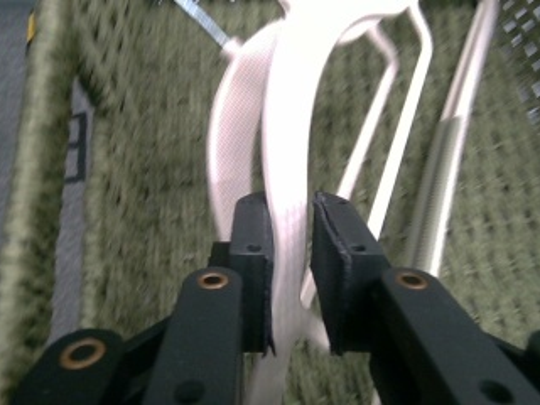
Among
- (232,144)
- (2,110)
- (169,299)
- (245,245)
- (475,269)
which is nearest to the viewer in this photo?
(245,245)

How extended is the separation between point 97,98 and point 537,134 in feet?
0.827

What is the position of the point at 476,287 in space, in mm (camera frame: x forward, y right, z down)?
(195, 108, 44)

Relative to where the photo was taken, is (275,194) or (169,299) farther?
(169,299)

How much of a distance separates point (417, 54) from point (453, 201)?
0.105 meters

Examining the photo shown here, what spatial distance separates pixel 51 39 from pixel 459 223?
0.205m

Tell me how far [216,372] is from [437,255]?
0.169 m

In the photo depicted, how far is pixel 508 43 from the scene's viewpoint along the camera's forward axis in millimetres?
257

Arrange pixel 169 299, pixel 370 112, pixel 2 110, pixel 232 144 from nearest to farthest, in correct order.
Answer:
pixel 232 144, pixel 169 299, pixel 370 112, pixel 2 110

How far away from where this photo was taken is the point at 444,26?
10.24 inches

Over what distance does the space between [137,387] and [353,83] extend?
21.8 cm

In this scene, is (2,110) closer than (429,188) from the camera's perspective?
No

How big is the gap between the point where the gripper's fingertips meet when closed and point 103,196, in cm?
6.7

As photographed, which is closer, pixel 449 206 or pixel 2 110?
pixel 449 206

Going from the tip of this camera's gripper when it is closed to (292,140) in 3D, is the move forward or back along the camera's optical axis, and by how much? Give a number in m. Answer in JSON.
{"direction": "back", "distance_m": 0.021}

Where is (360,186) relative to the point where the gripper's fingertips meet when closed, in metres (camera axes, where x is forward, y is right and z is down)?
(0.097, 0.047, -0.017)

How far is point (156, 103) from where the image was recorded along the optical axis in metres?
0.216

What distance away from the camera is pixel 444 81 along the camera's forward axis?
242mm

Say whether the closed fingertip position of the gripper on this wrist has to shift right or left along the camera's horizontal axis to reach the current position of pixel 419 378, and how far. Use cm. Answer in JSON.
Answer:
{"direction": "right", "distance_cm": 1.8}

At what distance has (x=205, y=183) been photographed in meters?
0.202

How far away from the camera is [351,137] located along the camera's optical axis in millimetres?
222

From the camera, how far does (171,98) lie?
21.9 centimetres

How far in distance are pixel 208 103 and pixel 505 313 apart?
0.198 metres

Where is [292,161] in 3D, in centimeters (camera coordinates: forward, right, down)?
(9.2, 0.6, -1.0)

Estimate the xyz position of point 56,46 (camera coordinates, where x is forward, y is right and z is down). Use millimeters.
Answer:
(88, -53, -39)

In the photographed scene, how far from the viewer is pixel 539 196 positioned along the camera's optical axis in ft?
0.714

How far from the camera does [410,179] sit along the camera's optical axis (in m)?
0.216
